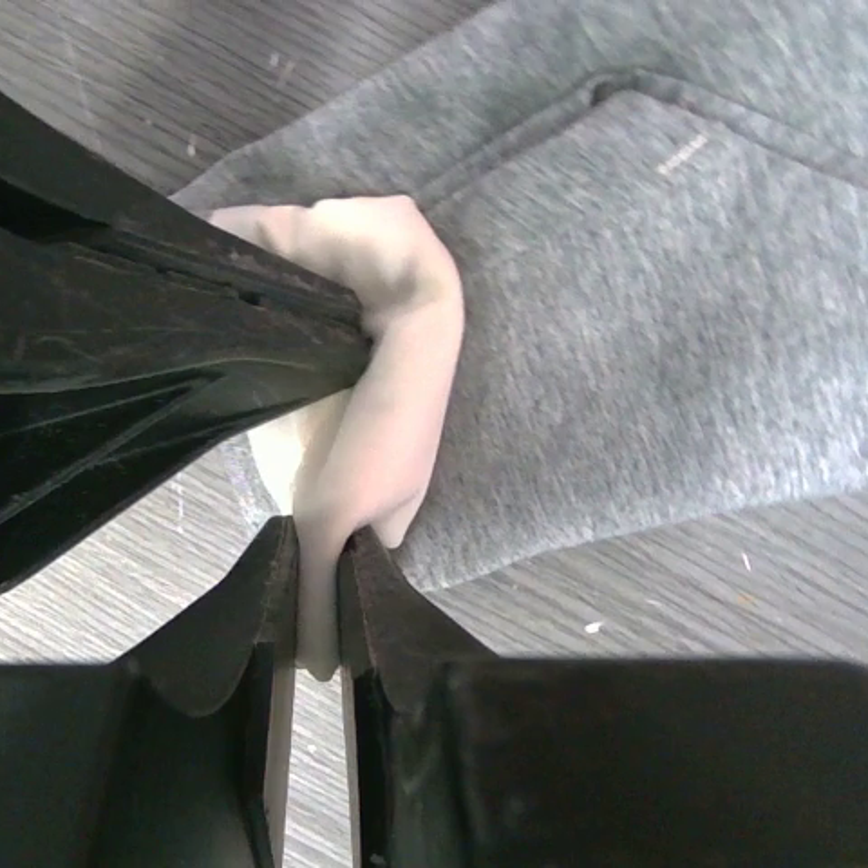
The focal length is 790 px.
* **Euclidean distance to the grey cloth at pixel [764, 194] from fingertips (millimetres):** 96
